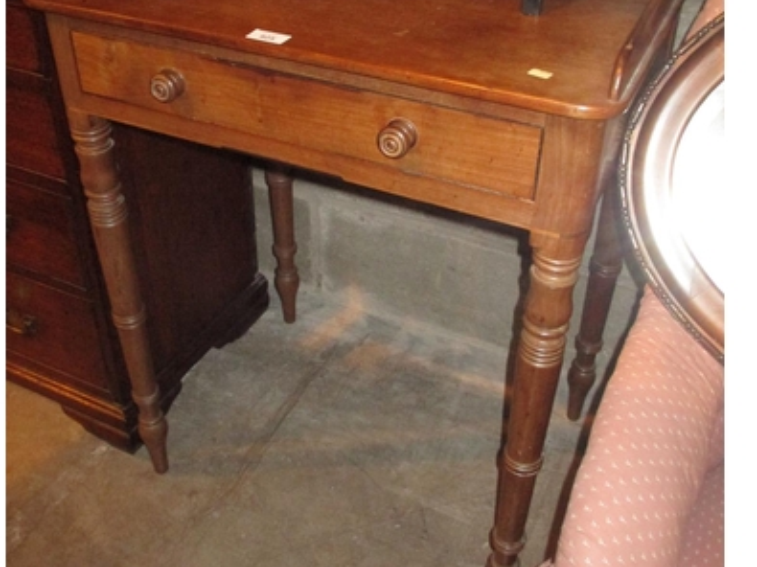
[INFO] distance from camera to the turned table leg seen at [529, 405]: 1.51 m
[INFO] nearer item, the dark wood chest of drawers seen at [64, 242] vs the mahogany wash stand: The mahogany wash stand
[INFO] distance camera to the oval gilt frame: 1.32 m
[INFO] depth to the point at [660, 531]: 1.26 m
[INFO] the point at [443, 112] depth (from camera): 1.34 m
[INFO] est. distance the dark wood chest of drawers seen at [64, 242] to the turned table leg seen at [529, 405]: 0.73 m
[INFO] the point at [79, 288] z distance from camera: 1.86 m
